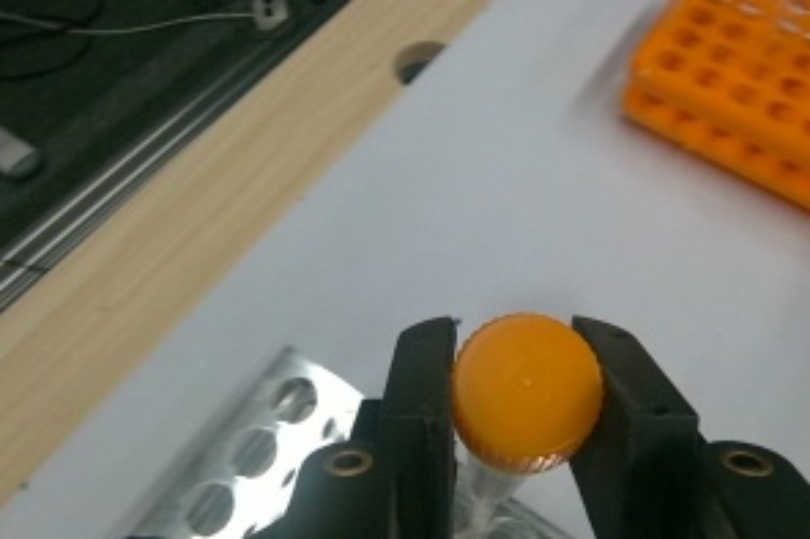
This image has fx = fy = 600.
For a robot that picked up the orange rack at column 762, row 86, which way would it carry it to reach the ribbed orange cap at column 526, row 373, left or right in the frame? left
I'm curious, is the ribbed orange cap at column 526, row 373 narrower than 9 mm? no
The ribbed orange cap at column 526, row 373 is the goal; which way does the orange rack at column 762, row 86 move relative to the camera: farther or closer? closer
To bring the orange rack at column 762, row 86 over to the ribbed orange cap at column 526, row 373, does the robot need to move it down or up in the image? down
